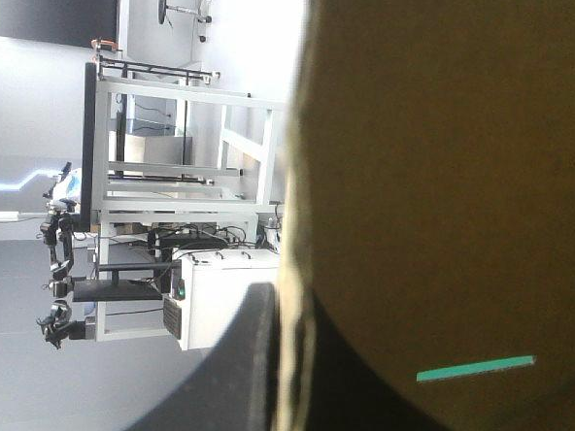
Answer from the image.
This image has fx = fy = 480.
The real-world distance between the point at (41, 392) and the point at (60, 52) is approximately 9.3 feet.
Between the point at (41, 392) and the point at (137, 127), the greater distance from the camera belongs to the point at (137, 127).
The distance between the camera and the point at (53, 54) comes out to 13.9 feet.
As far as I can tell, the point at (80, 40) is 13.9 feet from the camera.
distance from the point at (137, 127) to the point at (53, 54) is roughly 3.2 feet
The depth of the point at (60, 52) is 14.0 feet.
